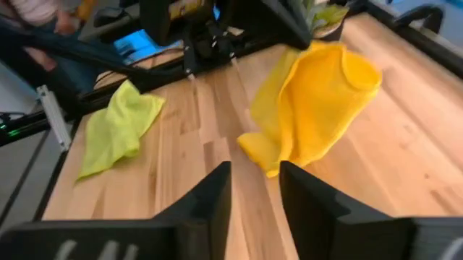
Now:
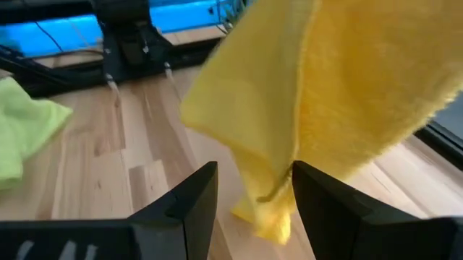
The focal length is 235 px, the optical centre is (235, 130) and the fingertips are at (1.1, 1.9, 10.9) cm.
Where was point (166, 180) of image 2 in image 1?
[229, 152]
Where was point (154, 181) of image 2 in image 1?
[220, 153]
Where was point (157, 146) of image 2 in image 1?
[223, 126]
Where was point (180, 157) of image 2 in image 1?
[240, 134]
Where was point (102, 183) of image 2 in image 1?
[186, 154]
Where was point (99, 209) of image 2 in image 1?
[184, 173]
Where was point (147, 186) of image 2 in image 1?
[216, 157]
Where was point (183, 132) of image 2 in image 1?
[242, 112]
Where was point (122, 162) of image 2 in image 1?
[199, 139]
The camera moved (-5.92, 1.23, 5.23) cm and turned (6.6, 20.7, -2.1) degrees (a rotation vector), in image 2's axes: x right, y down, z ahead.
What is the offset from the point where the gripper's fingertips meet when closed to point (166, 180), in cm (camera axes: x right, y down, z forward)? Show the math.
In image 1: (229, 152)
Lens distortion: small
With the camera's turn undone = (229, 152) rotated by (-6.6, -20.7, 2.1) degrees = (137, 181)
Parallax in x = 137 - 166 = -29 px
Pixels from centre = 137 - 235 = -98 px
Depth = (focal length * move right - pixels from centre * move ahead) / parallax = (235 * (-5.92) - (-98) * 5.23) / (-29) = (-1391.2 - (-512.54)) / (-29) = -878.66 / (-29) = 30.3 cm
Right of the camera = (x - centre x) * depth / focal length = (166 - 235) * 30.3 / 235 = -8.9 cm
Down from the camera = (y - centre y) * depth / focal length = (180 - 130) * 30.3 / 235 = 6.4 cm
From the fingertips = (right, down, depth) - fingertips = (-8.9, 6.4, 30.3) - (1.1, 1.9, 10.9) = (-10.0, 4.5, 19.4) cm
Between the fingers? no
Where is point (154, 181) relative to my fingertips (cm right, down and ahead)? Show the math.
In image 1: (220, 153)
Lens distortion: small
With the camera's turn undone = (220, 153) rotated by (-6.6, -20.7, 2.1) degrees = (126, 182)
Parallax in x = 126 - 154 = -28 px
Pixels from centre = 126 - 235 = -109 px
Depth = (focal length * move right - pixels from centre * move ahead) / parallax = (235 * (-5.92) - (-109) * 5.23) / (-28) = (-1391.2 - (-570.07)) / (-28) = -821.13 / (-28) = 29.3 cm
Right of the camera = (x - centre x) * depth / focal length = (154 - 235) * 29.3 / 235 = -10.1 cm
Down from the camera = (y - centre y) * depth / focal length = (181 - 130) * 29.3 / 235 = 6.4 cm
From the fingertips = (right, down, depth) - fingertips = (-10.1, 6.4, 29.3) - (1.1, 1.9, 10.9) = (-11.2, 4.5, 18.4) cm
Between the fingers? no
